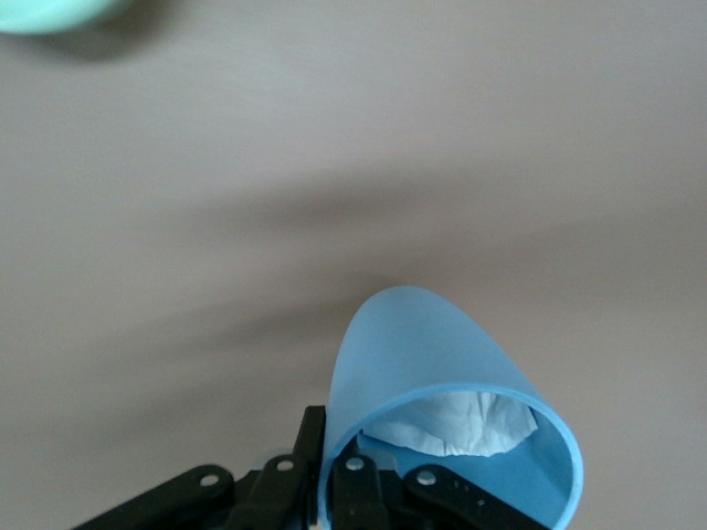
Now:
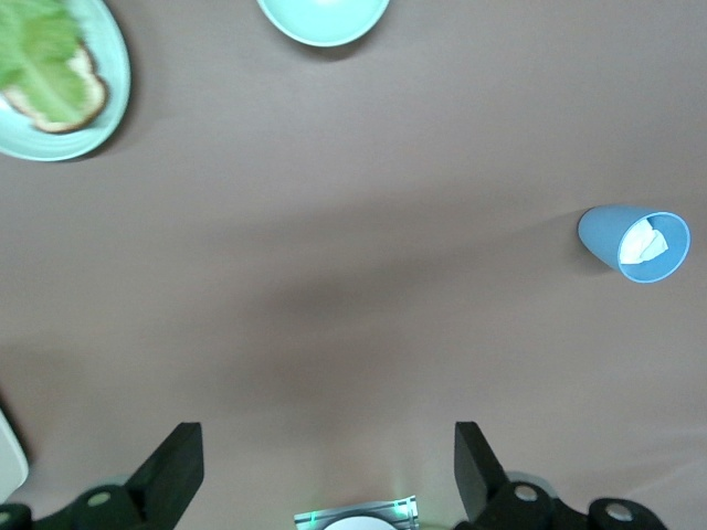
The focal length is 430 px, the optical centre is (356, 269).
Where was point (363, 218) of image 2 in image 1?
[203, 346]
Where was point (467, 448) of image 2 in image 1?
on the gripper
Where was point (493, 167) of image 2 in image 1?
[421, 253]
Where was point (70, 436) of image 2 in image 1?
out of view
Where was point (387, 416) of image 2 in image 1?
out of view
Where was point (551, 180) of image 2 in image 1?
[522, 269]
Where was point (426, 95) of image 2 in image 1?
[289, 136]
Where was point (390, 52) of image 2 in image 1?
[210, 59]
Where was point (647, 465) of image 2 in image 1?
out of view
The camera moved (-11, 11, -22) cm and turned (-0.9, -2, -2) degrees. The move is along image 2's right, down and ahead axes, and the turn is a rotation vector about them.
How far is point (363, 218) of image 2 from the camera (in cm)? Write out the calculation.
In image 1: (203, 346)
Lens distortion: small
Without the rotation = (203, 346) rotated by (0.9, 2, 2) degrees = (218, 333)
Parallax in x = 218 - 363 = -145 px
Pixels from centre = 218 - 356 = -138 px
Depth = (focal length * move right - pixels from centre * move ahead) / parallax = (430 * (-11) - (-138) * (-22)) / (-145) = (-4730 - 3036) / (-145) = -7766 / (-145) = 53.6 cm
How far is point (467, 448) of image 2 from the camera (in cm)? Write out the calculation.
In image 1: it moves with the camera, so can't triangulate
Estimated depth ~ 13.0 cm
